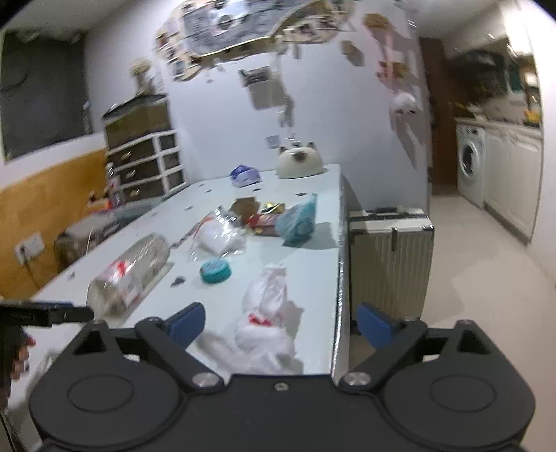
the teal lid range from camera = 385 millimetres
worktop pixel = [313, 254]
